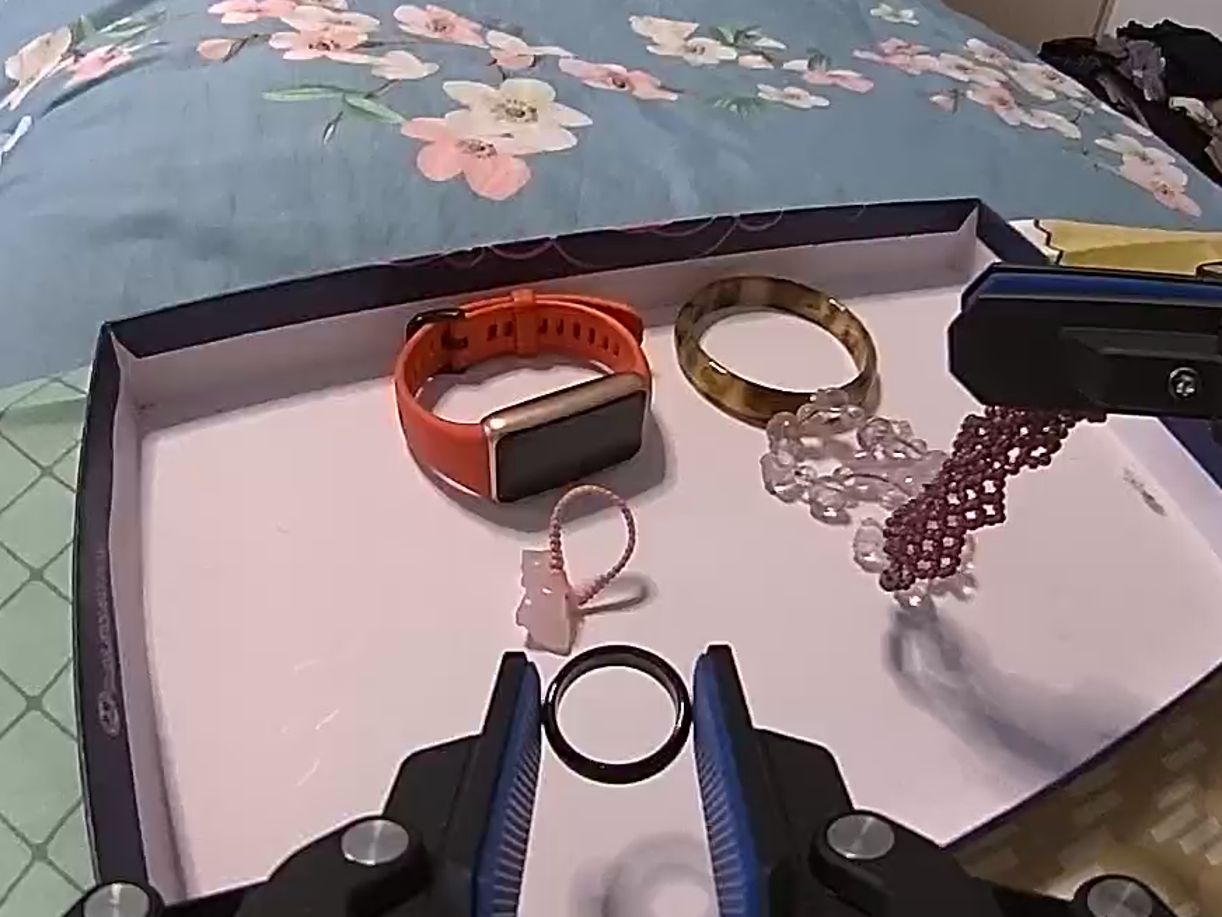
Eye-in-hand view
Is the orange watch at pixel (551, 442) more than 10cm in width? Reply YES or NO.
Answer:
NO
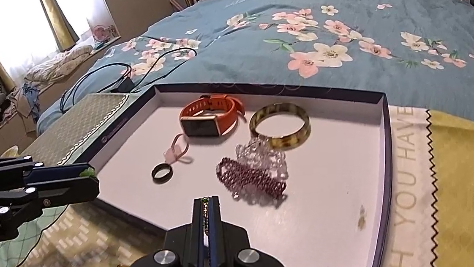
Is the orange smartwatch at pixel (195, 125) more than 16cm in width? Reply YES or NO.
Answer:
NO
